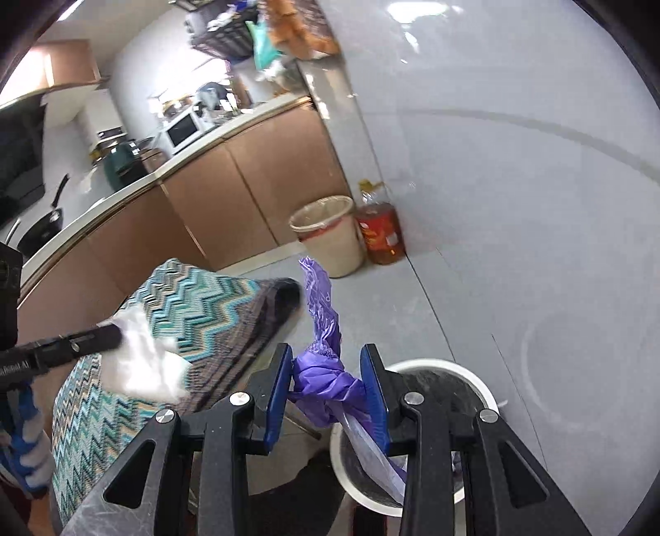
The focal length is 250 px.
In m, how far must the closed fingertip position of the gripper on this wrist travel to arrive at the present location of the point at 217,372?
0.15

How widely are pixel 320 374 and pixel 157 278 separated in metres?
0.62

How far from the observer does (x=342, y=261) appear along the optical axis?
102.7 cm

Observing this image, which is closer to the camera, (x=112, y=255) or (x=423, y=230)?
(x=423, y=230)

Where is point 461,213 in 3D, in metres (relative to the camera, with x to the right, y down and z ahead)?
(0.193, -0.104, 0.316)

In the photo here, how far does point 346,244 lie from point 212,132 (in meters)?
0.83

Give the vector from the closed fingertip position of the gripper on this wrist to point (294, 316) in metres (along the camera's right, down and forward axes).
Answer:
(-0.035, -0.005, 0.136)

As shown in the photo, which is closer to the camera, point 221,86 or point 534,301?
point 534,301

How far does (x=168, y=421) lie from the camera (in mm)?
60

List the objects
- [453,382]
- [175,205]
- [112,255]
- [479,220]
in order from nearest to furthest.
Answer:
[479,220]
[453,382]
[112,255]
[175,205]

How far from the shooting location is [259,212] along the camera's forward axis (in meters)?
1.21

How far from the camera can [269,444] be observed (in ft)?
0.21

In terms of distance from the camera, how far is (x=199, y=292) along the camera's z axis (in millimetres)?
370

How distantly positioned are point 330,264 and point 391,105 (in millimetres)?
700

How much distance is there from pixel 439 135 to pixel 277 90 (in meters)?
1.35

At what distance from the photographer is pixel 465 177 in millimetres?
255

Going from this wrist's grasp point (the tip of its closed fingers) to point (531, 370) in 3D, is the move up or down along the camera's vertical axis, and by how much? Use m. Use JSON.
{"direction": "down", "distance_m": 0.061}

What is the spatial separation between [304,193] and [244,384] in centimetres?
108.6

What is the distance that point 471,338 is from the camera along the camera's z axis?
0.44 metres

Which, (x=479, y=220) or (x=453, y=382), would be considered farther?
(x=453, y=382)

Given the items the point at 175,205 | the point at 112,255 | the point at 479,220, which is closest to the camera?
the point at 479,220

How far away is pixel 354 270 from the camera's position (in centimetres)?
108.0

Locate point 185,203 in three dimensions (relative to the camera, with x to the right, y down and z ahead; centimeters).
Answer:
(-75.2, -44.0, 114.7)

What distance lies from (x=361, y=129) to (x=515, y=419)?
989 millimetres

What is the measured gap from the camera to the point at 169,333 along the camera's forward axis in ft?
1.06

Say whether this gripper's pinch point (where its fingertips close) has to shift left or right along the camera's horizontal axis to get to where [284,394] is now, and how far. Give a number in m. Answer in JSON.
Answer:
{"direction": "left", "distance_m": 0.018}

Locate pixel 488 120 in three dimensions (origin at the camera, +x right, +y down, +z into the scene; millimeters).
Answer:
(143, -147, 154)
